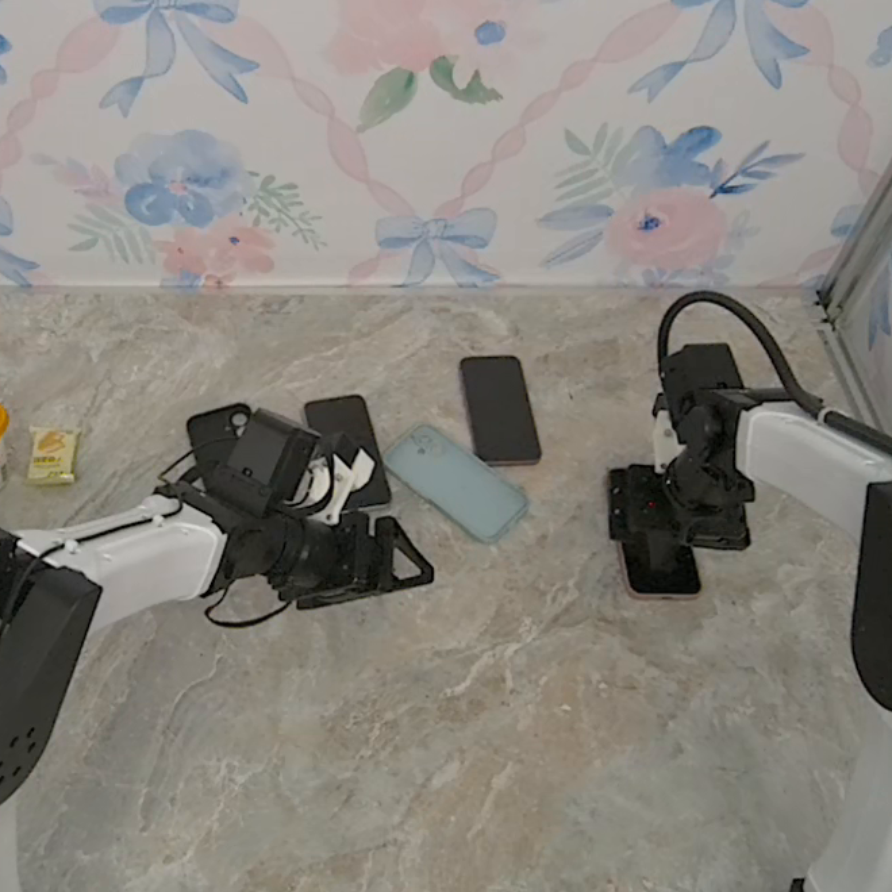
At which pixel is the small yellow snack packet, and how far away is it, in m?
(50, 454), 1.064 m
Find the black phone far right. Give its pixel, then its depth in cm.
(503, 430), 109.7 cm
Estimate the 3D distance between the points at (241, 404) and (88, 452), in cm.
17.4
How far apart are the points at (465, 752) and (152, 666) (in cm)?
29.4
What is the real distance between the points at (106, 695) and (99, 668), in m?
0.028
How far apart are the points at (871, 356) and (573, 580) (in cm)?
53.3
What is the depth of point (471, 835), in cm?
84.3
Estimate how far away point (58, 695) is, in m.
0.498
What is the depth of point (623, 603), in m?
0.977
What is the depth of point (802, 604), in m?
0.979
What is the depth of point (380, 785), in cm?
86.8
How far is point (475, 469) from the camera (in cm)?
106.7
